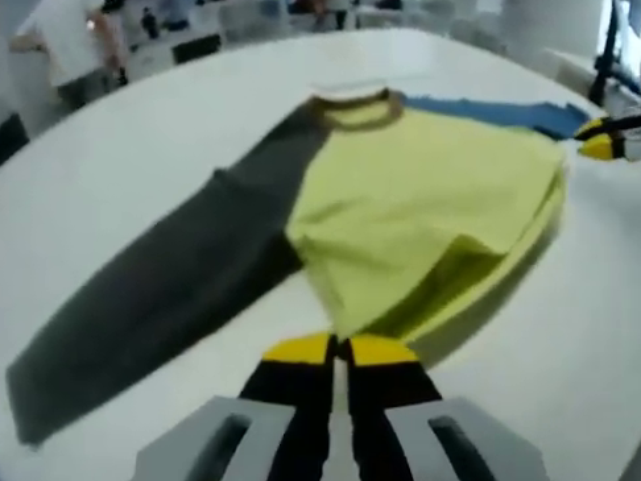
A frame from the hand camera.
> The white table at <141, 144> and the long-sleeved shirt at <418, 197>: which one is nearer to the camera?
The long-sleeved shirt.
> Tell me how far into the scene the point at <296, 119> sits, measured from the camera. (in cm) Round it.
28 cm.
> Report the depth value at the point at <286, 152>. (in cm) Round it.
26 cm.
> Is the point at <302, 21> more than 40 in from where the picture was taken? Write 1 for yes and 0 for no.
1
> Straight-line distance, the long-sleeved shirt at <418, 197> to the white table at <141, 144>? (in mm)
374 mm.
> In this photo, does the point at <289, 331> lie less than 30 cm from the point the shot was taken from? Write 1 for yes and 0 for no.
1
